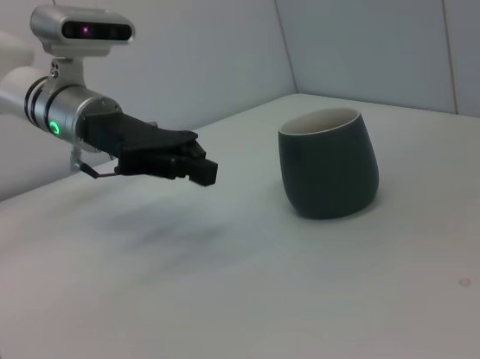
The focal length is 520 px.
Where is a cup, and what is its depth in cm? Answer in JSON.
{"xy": [329, 166], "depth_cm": 47.8}
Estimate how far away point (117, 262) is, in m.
0.520
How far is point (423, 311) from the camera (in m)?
0.347
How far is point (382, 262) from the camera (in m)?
0.410
